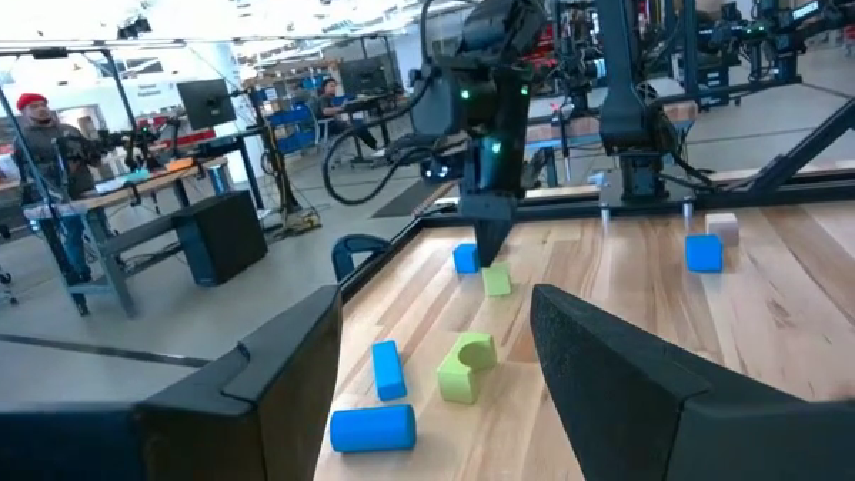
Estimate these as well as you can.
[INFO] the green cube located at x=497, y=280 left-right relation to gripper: right
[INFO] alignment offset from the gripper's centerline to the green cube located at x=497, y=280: right 0.10 metres, then down 0.19 metres
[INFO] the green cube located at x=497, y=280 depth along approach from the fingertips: 0.40 metres
